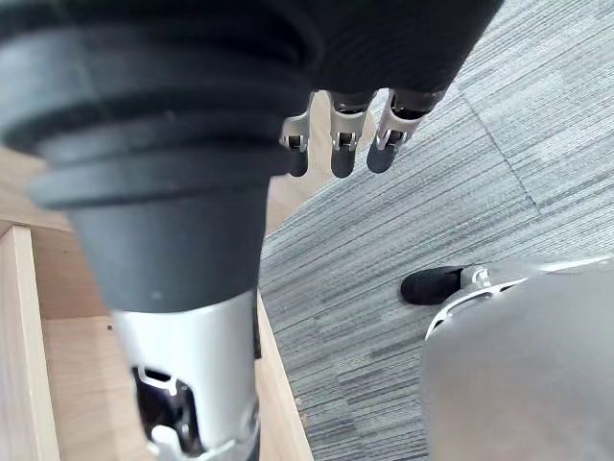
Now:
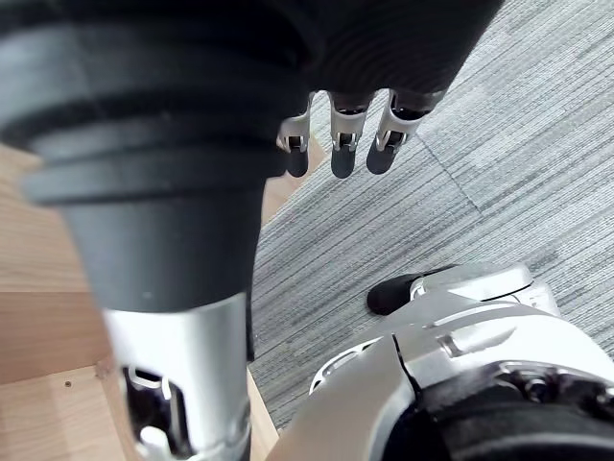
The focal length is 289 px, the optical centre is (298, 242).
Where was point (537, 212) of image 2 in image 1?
[603, 216]
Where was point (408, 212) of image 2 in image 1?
[457, 202]
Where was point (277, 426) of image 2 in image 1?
[296, 396]
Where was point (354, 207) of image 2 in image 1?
[400, 191]
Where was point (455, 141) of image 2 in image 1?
[521, 130]
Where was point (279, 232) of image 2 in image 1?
[319, 209]
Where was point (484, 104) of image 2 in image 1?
[558, 92]
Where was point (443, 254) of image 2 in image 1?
[490, 250]
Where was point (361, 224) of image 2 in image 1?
[404, 209]
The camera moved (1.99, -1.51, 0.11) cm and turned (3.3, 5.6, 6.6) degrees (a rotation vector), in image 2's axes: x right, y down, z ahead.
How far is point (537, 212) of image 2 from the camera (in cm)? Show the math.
In image 1: (603, 216)
Lens distortion: too large to triangulate
Depth ≈ 51.4 cm
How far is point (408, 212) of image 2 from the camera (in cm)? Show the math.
In image 1: (457, 202)
Lens distortion: small
Without the rotation = (457, 202) rotated by (-3.3, -5.6, -6.6) degrees = (417, 205)
Disparity in x = 417 - 408 = 9 px, too small to triangulate
Depth ≈ 59.1 cm
